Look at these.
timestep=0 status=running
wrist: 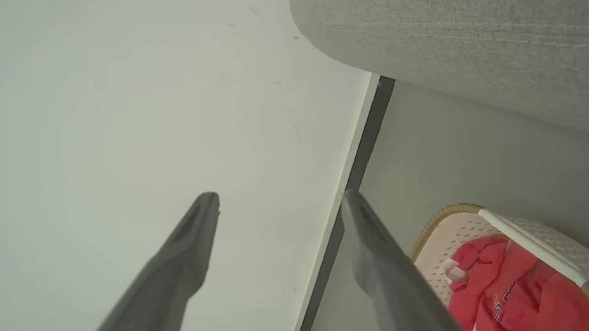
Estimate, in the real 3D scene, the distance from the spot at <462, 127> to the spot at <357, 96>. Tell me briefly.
roughly 0.241 meters
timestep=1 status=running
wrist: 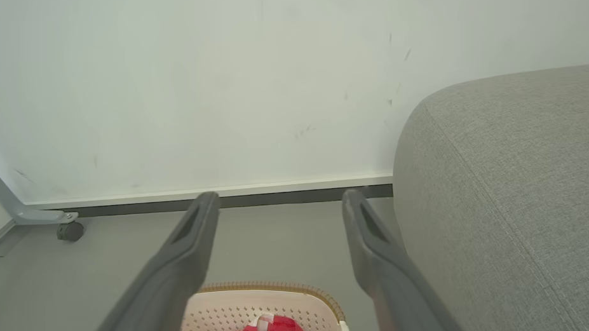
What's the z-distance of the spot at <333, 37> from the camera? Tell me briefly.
Maybe 0.606 meters.
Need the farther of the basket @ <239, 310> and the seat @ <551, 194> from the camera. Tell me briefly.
The farther one is the basket.
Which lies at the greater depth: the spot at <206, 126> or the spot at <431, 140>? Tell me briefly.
It would be the spot at <206, 126>.
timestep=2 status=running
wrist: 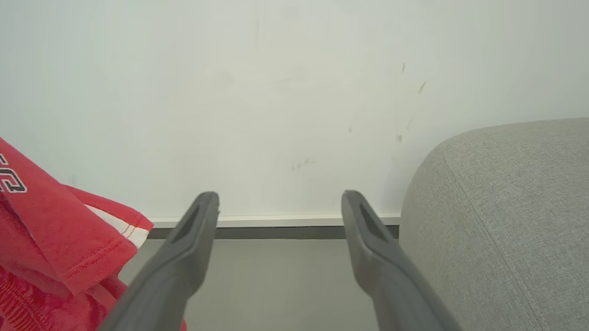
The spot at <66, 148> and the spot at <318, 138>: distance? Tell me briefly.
roughly 0.573 meters
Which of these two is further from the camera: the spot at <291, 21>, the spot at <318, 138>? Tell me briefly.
The spot at <318, 138> is more distant.
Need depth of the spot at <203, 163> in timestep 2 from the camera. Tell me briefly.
Roughly 0.655 meters.
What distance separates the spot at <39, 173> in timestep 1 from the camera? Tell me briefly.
I'd say 0.851 meters.
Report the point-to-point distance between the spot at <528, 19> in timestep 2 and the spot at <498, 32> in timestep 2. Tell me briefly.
About 0.043 meters, straight-line.
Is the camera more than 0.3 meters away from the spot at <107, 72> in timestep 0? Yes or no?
yes
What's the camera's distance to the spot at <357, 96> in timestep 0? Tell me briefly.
Looks like 0.701 meters.
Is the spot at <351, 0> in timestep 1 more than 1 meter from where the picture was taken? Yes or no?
no
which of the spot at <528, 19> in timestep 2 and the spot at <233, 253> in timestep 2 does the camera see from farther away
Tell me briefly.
The spot at <233, 253> in timestep 2 is farther.
